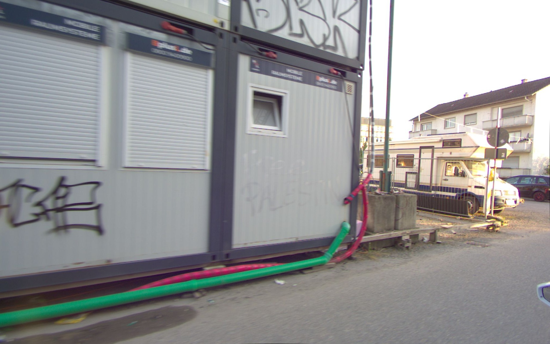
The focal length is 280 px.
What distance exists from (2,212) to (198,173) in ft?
5.86

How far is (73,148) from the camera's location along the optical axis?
9.10 feet

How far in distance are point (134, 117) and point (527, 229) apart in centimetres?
1018

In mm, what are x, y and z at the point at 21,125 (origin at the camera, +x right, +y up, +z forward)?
(-2311, 424, 2550)

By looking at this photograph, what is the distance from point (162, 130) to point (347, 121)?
2.85 metres

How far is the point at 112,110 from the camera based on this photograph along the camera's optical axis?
9.62ft

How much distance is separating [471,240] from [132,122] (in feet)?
23.9

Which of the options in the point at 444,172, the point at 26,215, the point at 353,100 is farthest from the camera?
the point at 444,172

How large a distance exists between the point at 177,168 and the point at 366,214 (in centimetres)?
379

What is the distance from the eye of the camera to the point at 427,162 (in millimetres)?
11834

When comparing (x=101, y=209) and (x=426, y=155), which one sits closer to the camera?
(x=101, y=209)

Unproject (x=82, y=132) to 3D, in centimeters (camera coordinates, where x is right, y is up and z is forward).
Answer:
(-193, 40, 280)

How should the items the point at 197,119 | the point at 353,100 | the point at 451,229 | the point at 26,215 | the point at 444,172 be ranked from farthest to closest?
the point at 444,172 → the point at 451,229 → the point at 353,100 → the point at 197,119 → the point at 26,215

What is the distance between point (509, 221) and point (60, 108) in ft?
38.0

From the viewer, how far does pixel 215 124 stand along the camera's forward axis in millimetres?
3503

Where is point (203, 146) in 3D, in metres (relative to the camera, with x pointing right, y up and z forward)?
(-0.89, 0.33, 3.42)

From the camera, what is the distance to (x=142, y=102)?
120 inches

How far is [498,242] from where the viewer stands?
6413mm

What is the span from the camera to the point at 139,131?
3064mm

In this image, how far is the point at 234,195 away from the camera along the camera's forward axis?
370cm

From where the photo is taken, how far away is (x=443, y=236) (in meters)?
6.78

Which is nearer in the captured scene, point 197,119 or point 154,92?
point 154,92
